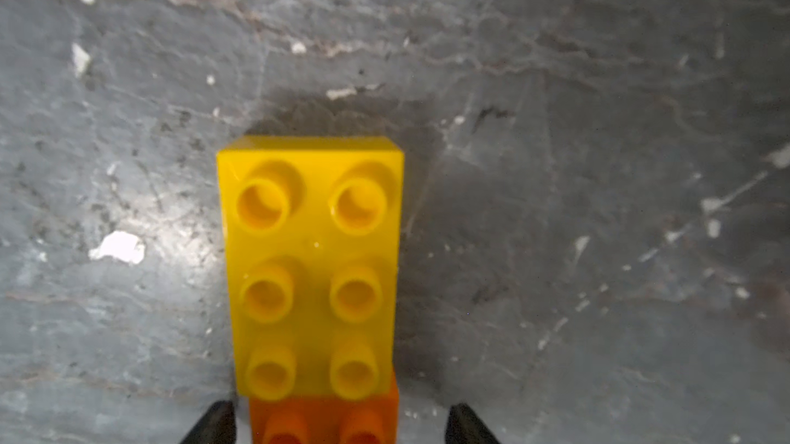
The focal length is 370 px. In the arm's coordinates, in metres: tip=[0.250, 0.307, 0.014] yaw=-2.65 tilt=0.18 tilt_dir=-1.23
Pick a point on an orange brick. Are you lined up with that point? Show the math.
Orange brick: at (323, 440)
Spot straight below the gripper: (349, 420)
Gap right in the image ≈ -0.006 m
Gap up in the image ≈ 0.008 m, ignoring height (the point only appears below the landing spot because of the viewpoint)
Image right, in the arm's axes = (cos(yaw), sin(yaw)) = (cos(-2.65), sin(-2.65)) = (-0.882, -0.472)
Image up, in the arm's axes = (-sin(yaw), cos(yaw)) = (0.472, -0.882)
Move = gap right × image right + gap up × image up = -0.006 × (-0.882, -0.472) + 0.008 × (0.472, -0.882) = (0.009, -0.004) m
Target = tip + move = (0.250, 0.307) + (0.009, -0.004) = (0.259, 0.303) m
Distance to move = √(0.009² + (-0.004)²) = 0.010 m
Lined up (within 0.02 m)? 0.010 < 0.02, so yes
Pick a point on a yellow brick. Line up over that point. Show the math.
Yellow brick: at (312, 192)
Spot straight below the gripper: (349, 420)
Gap right in the image ≈ -0.006 m
Gap up in the image ≈ 0.060 m
Image right, in the arm's axes = (cos(yaw), sin(yaw)) = (cos(-2.65), sin(-2.65)) = (-0.882, -0.472)
Image up, in the arm's axes = (-sin(yaw), cos(yaw)) = (0.472, -0.882)
Move = gap right × image right + gap up × image up = -0.006 × (-0.882, -0.472) + 0.060 × (0.472, -0.882) = (0.034, -0.050) m
Target = tip + move = (0.250, 0.307) + (0.034, -0.050) = (0.284, 0.257) m
Distance to move = √(0.034² + (-0.050)²) = 0.060 m
Already lined up (within 0.02 m)? 0.060 ≥ 0.02, so no
